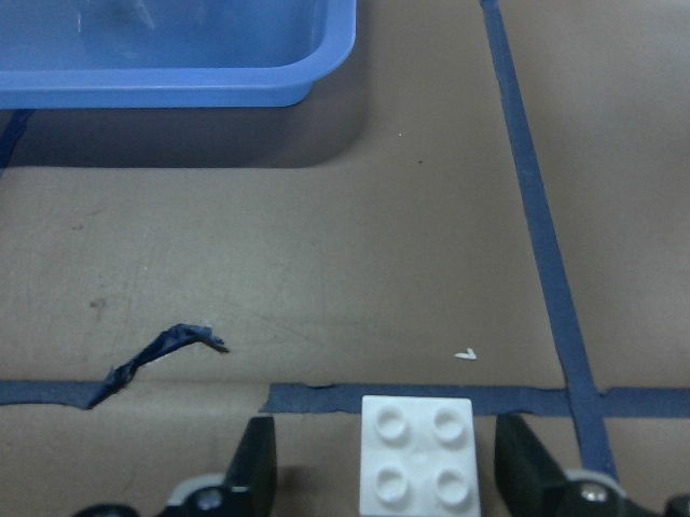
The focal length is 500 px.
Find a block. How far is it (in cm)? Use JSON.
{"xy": [417, 473], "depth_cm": 13.5}
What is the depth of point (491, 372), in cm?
17.2
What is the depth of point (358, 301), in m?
0.19
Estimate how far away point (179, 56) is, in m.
0.27
